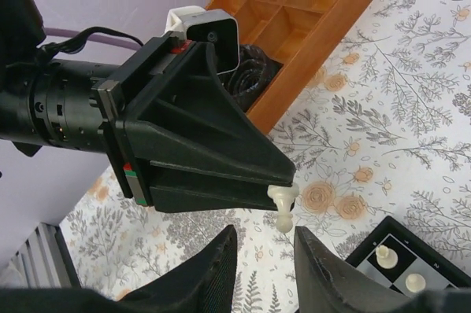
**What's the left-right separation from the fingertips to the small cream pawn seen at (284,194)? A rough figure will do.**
right 9 mm

